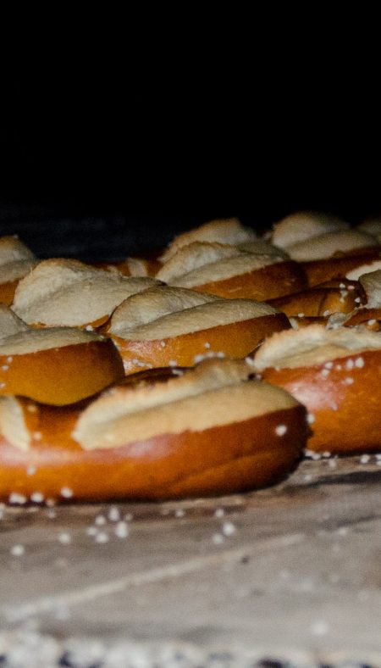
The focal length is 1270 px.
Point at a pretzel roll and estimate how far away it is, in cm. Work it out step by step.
Position in the image: (188, 327)
Opposite edges: (108, 332), (288, 320)
Span in pixels = √((288 − 108)² + (332 − 320)²) = 180 px
Physical span ≈ 8.0 cm
Distance from the camera = focal length × physical span ÷ span in pixels = 1270 × 8.0 ÷ 180 = 56.4 cm
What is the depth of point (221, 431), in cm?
46.6
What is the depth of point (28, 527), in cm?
46.1
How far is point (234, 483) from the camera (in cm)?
47.1
